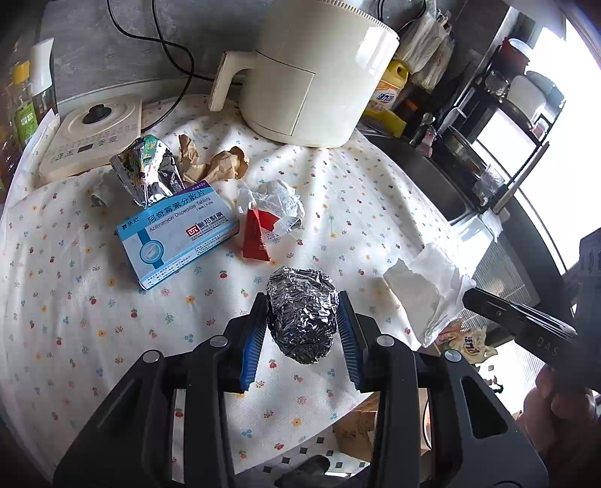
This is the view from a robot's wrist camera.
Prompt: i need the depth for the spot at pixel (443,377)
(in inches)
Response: 2.2

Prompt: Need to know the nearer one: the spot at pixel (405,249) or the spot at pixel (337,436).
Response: spot at pixel (405,249)

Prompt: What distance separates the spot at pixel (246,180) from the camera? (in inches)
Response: 11.0

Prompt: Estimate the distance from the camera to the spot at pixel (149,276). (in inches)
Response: 6.1

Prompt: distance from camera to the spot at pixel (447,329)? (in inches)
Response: 33.3

